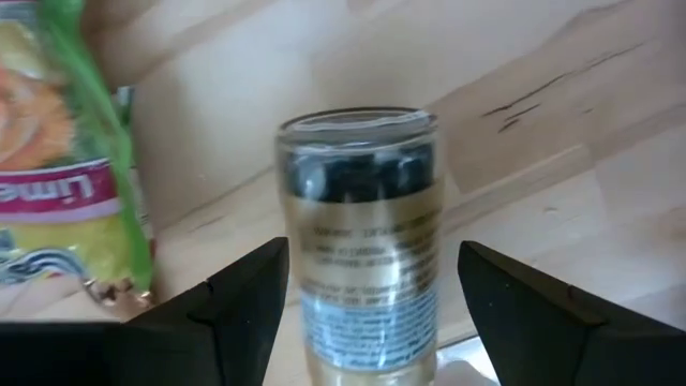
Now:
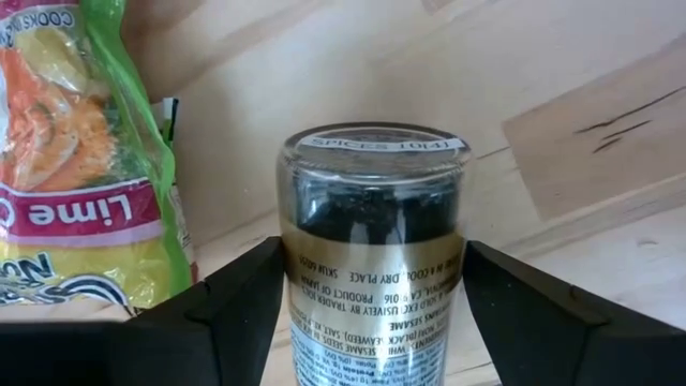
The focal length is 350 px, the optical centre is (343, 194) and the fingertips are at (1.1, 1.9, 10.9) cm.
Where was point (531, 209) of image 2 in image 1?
[452, 184]
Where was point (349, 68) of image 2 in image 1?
[295, 60]
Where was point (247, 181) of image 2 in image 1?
[202, 167]
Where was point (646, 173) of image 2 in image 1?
[542, 148]
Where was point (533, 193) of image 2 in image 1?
[453, 170]
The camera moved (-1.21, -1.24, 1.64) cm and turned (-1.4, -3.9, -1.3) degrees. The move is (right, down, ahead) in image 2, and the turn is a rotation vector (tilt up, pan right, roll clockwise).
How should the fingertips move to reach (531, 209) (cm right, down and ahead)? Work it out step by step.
In image 1: (452, 184)
Lens distortion: small
Corrected for the turn = (452, 184) rotated by (1.4, 3.9, 1.3) degrees = (479, 178)
Shift in x = 479 - 531 = -52 px
Pixels from centre = 479 - 343 = 136 px
Depth = (focal length * move right - pixels from centre * move ahead) / shift = (350 * (-1.21) - 136 * 1.64) / (-52) = (-423.5 - 223.04) / (-52) = -646.54 / (-52) = 12.4 cm
Right of the camera = (x - centre x) * depth / focal length = (531 - 343) * 12.4 / 350 = 6.7 cm
Down from the camera = (y - centre y) * depth / focal length = (209 - 194) * 12.4 / 350 = 0.5 cm
Offset = (right, down, depth) - fingertips = (6.7, 0.5, 12.4) - (1.1, 1.9, 10.9) = (5.6, -1.4, 1.5) cm
Between the fingers? no
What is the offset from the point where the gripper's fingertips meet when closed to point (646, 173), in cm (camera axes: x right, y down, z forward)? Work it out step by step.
In image 1: (542, 148)
Lens distortion: small
Corrected for the turn = (542, 148) rotated by (1.4, 3.9, 1.3) degrees = (577, 142)
Shift in x = 577 - 646 = -69 px
Pixels from centre = 577 - 343 = 234 px
Depth = (focal length * move right - pixels from centre * move ahead) / shift = (350 * (-1.21) - 234 * 1.64) / (-69) = (-423.5 - 383.76) / (-69) = -807.26 / (-69) = 11.7 cm
Right of the camera: about 10.3 cm
Down from the camera: about -0.7 cm
Offset = (right, down, depth) - fingertips = (10.3, -0.7, 11.7) - (1.1, 1.9, 10.9) = (9.2, -2.6, 0.8) cm
Between the fingers? no
